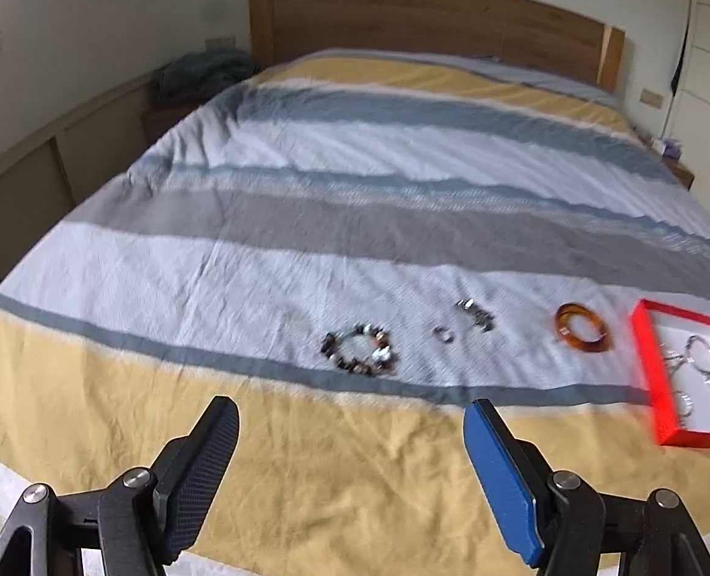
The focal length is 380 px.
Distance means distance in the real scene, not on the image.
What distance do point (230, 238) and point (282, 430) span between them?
30.6 cm

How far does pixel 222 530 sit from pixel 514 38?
6.557 ft

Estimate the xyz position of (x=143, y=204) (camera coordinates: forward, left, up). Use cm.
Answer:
(58.4, 37.2, 15.1)

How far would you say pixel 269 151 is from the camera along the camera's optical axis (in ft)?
2.512

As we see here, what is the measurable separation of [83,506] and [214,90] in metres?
1.801

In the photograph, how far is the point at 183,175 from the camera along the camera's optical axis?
0.673m

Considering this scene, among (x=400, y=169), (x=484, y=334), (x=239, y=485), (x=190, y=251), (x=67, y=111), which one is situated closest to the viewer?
(x=239, y=485)

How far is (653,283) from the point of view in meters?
0.485

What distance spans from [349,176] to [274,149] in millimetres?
205

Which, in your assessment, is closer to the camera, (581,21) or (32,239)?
(32,239)

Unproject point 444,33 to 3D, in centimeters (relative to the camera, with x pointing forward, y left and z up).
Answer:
(144.2, -41.6, 119.2)

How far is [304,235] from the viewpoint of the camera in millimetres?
534

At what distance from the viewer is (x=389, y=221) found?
1.886 ft

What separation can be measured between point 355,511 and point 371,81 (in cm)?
134.8

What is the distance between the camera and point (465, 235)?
545mm

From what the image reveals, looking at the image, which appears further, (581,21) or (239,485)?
(581,21)

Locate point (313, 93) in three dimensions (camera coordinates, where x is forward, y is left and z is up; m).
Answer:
(1.154, 0.137, 0.657)

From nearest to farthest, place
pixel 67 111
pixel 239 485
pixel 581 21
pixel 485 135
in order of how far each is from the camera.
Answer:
pixel 239 485 < pixel 485 135 < pixel 67 111 < pixel 581 21

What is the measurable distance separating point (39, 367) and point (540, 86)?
1.764 m

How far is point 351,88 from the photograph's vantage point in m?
1.205

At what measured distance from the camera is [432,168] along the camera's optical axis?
71.5cm

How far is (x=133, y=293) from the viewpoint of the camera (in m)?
0.413

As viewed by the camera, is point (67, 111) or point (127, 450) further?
point (67, 111)
